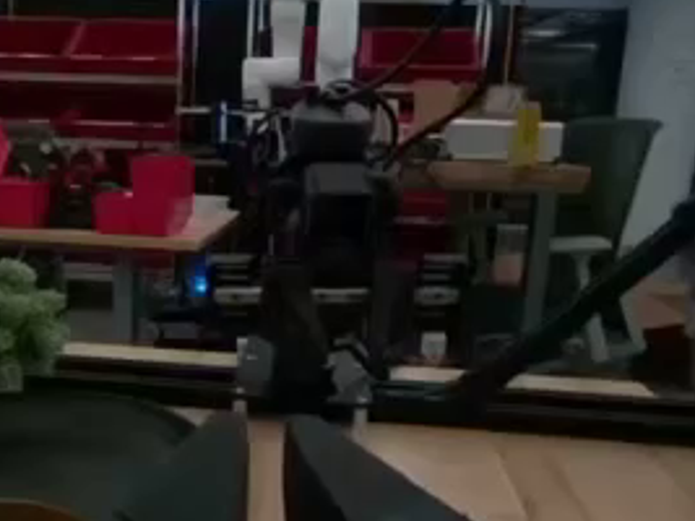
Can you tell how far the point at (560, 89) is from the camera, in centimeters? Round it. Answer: Roughly 497 cm.
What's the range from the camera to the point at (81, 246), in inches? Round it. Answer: Roughly 81 in.
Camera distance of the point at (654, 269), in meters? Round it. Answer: Roughly 0.76 m.
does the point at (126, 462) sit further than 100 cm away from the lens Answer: No.
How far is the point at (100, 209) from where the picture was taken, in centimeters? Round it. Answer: Roughly 210 cm.
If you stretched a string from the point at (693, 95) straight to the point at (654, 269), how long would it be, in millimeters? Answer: Roughly 4346 mm.
